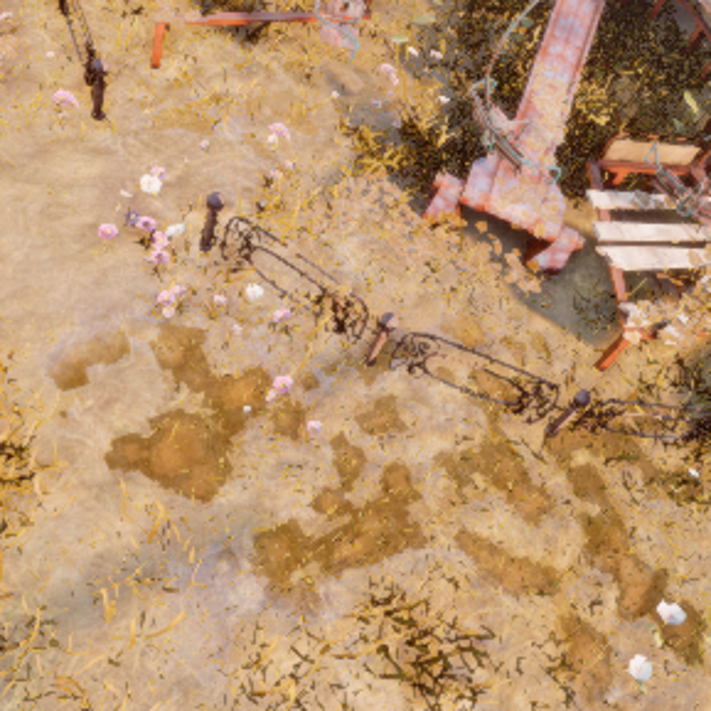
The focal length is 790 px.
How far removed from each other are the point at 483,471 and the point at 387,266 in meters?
2.43

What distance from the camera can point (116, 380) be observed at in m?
7.18

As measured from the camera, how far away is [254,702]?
5.98m

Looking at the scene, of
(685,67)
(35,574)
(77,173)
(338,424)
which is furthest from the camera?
(685,67)

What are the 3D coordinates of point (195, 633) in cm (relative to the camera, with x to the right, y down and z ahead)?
(-107, 192, 639)

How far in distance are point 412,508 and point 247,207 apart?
11.7 ft

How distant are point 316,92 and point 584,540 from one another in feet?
20.1

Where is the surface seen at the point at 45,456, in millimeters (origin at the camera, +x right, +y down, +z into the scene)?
(-2311, 690, 6795)

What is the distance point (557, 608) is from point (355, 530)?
191 cm

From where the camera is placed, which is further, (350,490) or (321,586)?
(350,490)

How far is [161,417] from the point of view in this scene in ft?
23.4

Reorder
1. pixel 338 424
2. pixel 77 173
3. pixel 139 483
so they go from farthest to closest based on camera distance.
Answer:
1. pixel 77 173
2. pixel 338 424
3. pixel 139 483

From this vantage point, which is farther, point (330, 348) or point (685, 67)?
point (685, 67)

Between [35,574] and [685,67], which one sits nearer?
[35,574]

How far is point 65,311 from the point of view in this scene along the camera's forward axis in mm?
7414

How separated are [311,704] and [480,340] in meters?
3.79

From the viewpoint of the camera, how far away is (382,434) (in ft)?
24.5

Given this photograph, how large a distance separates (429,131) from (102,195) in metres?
4.11

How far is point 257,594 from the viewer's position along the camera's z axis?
6.61 metres

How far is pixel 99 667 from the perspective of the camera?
6187mm

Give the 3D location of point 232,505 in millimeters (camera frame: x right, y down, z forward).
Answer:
(-918, 1131, 6895)

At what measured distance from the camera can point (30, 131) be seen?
832 cm

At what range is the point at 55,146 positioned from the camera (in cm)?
828
